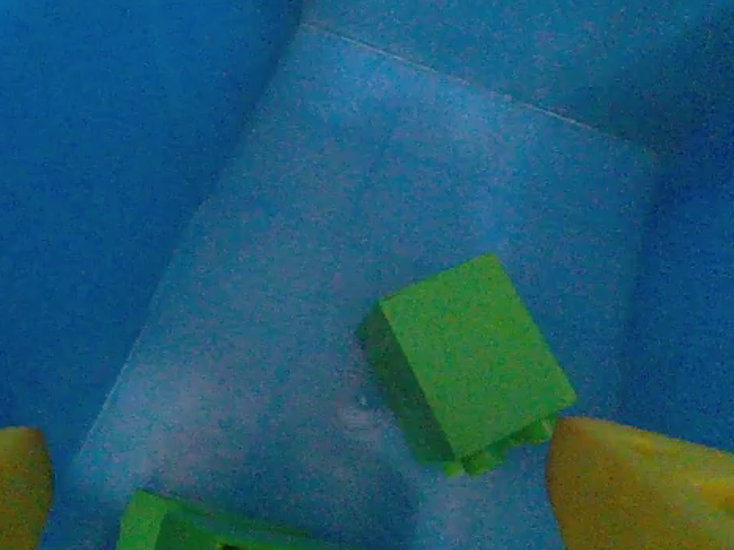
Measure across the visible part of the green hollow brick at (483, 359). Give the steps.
Real size: about 4.2 cm
Edges: (392, 408), (537, 331)
Size in the image = sqrt((537 - 392)^2 + (408 - 331)^2) = 164 px
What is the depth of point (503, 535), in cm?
15.7
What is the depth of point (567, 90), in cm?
18.4
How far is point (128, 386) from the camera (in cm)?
16.7
